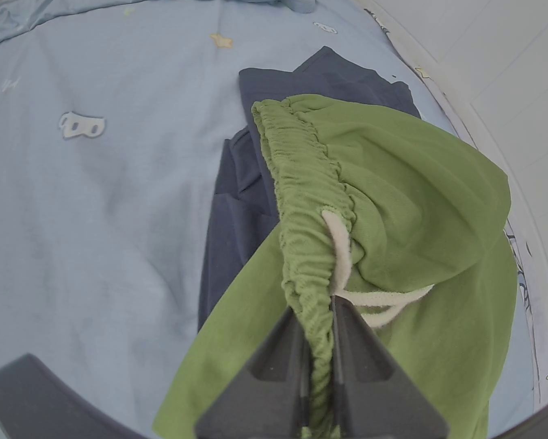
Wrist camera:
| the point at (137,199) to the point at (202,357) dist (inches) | 4.4 |
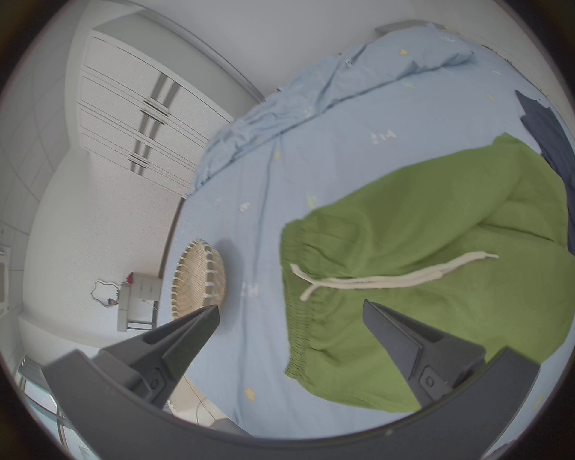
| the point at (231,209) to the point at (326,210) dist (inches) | 15.8 |
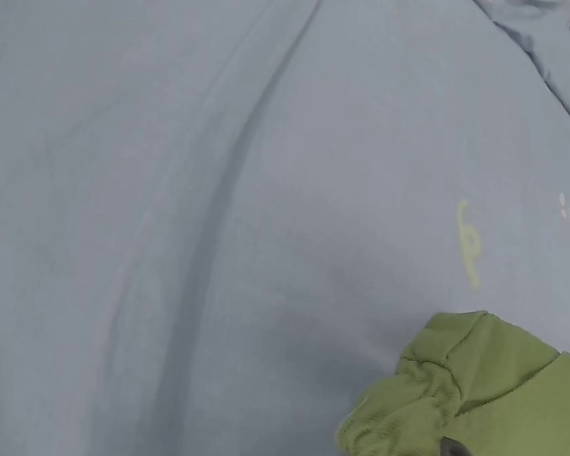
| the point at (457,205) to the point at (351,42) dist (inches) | 4.3 |
